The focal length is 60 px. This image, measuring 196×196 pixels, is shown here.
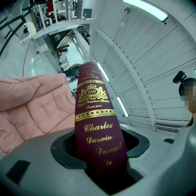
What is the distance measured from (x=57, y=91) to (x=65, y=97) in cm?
11.0

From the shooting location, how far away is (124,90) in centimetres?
261.8

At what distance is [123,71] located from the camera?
7.137 ft

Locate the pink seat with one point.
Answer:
[23,107]

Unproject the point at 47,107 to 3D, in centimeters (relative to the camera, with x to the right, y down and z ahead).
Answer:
(-49.2, 9.1, 46.0)

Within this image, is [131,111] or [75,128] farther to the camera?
[131,111]

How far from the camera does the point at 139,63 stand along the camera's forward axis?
137.2 cm

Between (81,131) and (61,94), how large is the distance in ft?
2.023

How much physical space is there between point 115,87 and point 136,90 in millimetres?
1424

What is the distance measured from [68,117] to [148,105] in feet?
7.612

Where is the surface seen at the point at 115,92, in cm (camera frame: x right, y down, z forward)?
(108.7, -36.4, 343.1)

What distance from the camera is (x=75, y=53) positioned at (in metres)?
4.138

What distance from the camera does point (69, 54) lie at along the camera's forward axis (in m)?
4.032

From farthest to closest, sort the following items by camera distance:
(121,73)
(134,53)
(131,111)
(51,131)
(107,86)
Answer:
(107,86)
(131,111)
(121,73)
(134,53)
(51,131)

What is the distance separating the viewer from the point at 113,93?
3.588 meters

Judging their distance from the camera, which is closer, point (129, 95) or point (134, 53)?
point (134, 53)

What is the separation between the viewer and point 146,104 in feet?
5.363

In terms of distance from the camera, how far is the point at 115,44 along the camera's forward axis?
5.518 feet
